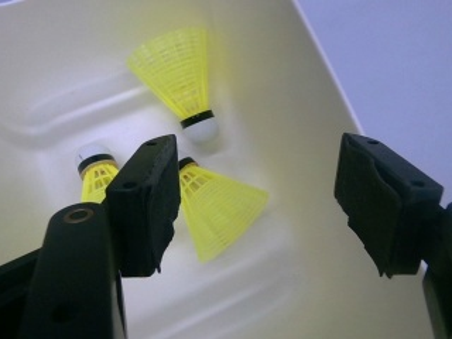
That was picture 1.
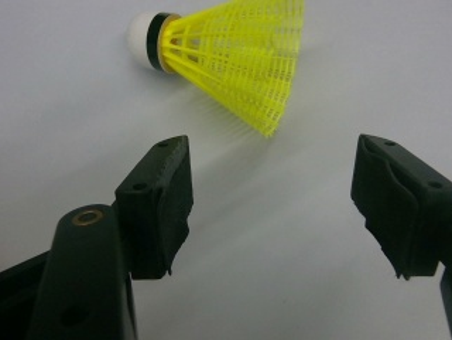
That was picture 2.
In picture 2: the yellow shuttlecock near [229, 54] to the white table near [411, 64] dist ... 11.6 centimeters.
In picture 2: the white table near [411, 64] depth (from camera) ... 17.0 centimeters.
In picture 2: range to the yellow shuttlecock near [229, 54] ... 12.8 centimeters.
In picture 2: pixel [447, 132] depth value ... 16.4 centimeters.
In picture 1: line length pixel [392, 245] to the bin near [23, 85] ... 28.8 centimeters.
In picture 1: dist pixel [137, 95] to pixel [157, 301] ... 16.5 centimeters.
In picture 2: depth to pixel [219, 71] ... 13.0 centimeters.
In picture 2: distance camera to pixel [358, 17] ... 17.4 centimeters.
